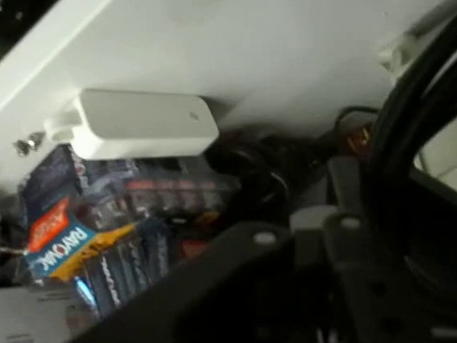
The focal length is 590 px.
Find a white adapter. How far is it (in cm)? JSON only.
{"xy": [148, 123], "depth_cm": 26.6}
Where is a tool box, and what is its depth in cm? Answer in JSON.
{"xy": [454, 160], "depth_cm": 27.0}
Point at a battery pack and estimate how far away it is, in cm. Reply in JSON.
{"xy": [62, 243], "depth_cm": 26.4}
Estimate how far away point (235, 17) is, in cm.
25.2
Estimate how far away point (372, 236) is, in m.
0.118
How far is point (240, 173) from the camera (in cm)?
33.5
